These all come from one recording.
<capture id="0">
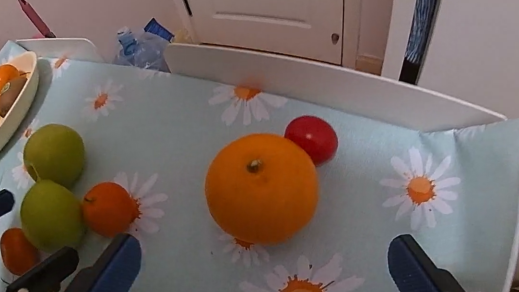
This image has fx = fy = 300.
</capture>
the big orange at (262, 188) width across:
59 millimeters.
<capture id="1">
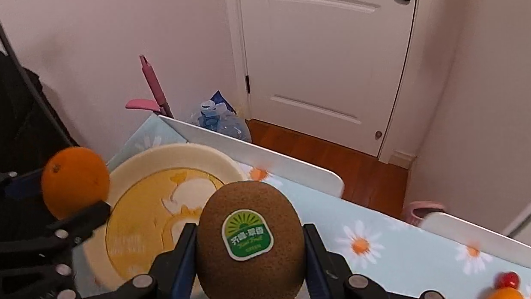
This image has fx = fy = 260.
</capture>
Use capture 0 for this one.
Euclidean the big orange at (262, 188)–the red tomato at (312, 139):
52 millimeters.
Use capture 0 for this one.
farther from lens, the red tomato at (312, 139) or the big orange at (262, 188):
The red tomato.
